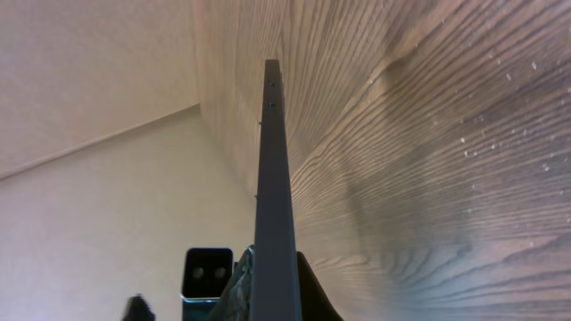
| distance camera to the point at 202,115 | 90.0 cm |
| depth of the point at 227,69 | 53.6 cm |
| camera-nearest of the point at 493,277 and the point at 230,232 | the point at 493,277 |
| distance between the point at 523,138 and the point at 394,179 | 12.3 cm |
